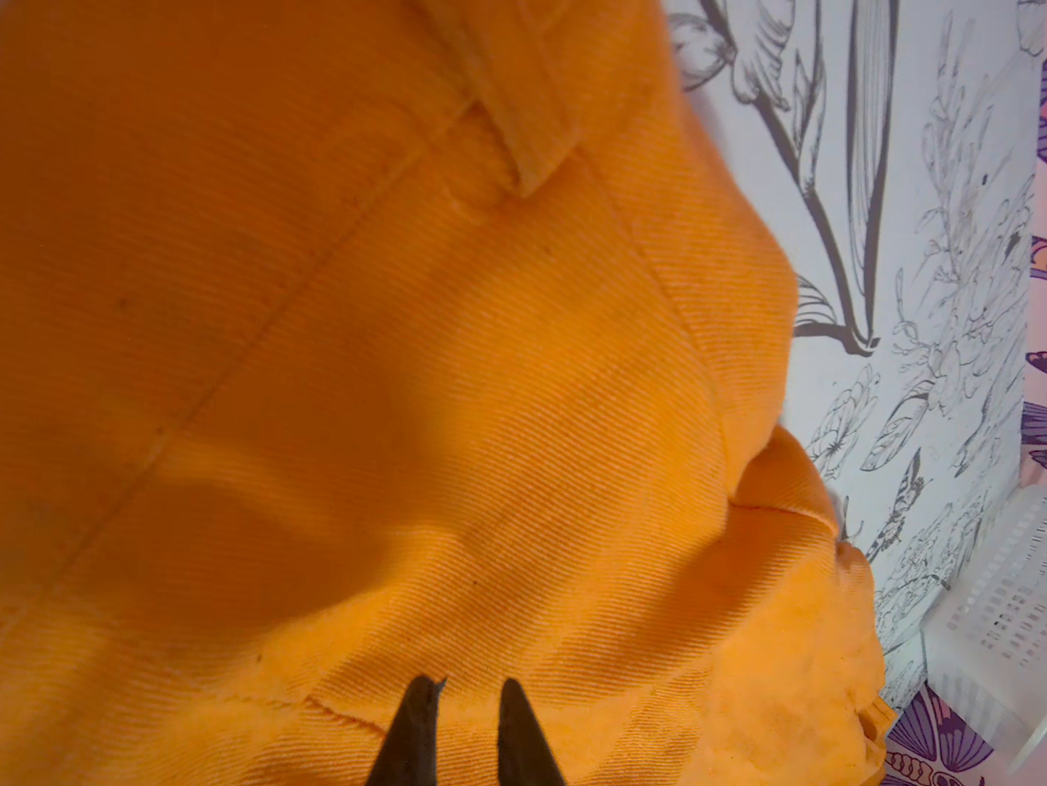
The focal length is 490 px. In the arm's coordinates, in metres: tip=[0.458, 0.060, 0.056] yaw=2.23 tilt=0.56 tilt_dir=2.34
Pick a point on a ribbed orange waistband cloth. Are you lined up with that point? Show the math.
Ribbed orange waistband cloth: pixel (291, 314)
Where the gripper would land: (425, 637)
Offset right in the picture ≈ -0.020 m
Offset up in the picture ≈ 0.070 m
Picture right, in the arm's axes = (cos(yaw), sin(yaw)) = (cos(2.23), sin(2.23)) = (-0.612, 0.790)
Picture up, in the arm's axes = (-sin(yaw), cos(yaw)) = (-0.790, -0.612)
Move = offset right * picture right + offset up * picture up = -0.020 * (-0.612, 0.790) + 0.070 * (-0.790, -0.612) = (-0.043, -0.059) m
Target = tip + move = (0.458, 0.060) + (-0.043, -0.059) = (0.415, 0.001) m
Length of the move = sqrt((-0.043)^2 + (-0.059)^2) = 0.073 m
Lined up (within 0.02 m)? 0.073 >= 0.02, so no
